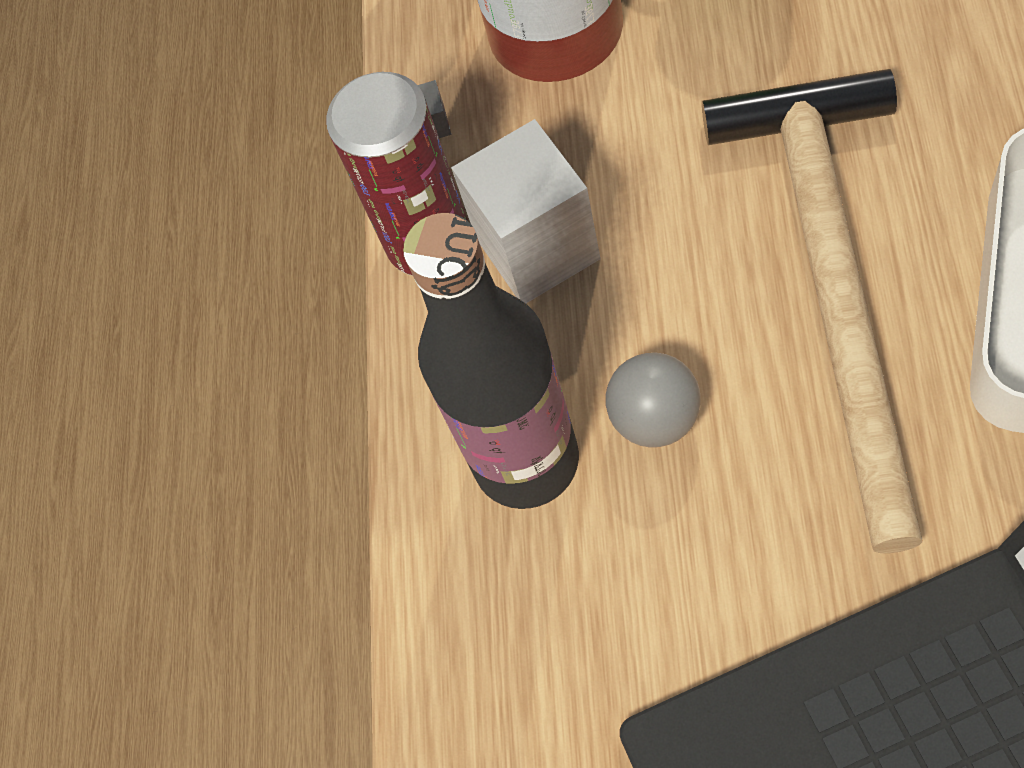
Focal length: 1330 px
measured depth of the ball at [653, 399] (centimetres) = 68.7
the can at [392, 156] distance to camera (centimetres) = 68.1
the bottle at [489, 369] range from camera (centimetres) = 58.5
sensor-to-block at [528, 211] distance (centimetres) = 71.4
